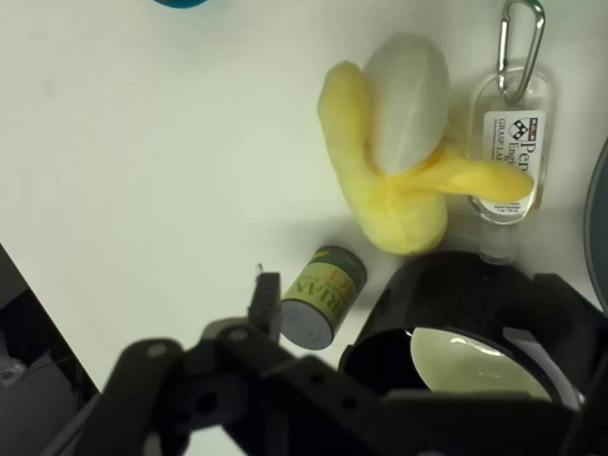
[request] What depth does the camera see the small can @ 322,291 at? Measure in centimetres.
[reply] 29.5 cm
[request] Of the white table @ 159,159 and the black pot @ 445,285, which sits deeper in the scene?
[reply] the white table
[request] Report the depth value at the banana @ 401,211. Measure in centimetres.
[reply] 22.5 cm
